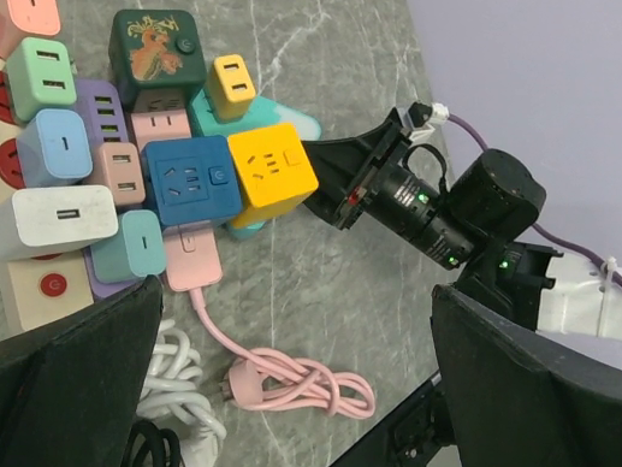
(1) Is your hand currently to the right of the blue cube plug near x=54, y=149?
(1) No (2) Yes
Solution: 2
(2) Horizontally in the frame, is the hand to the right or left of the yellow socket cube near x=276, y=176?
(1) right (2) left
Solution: 1
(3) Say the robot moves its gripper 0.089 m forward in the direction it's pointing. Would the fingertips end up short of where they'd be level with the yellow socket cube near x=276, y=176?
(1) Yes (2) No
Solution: 1
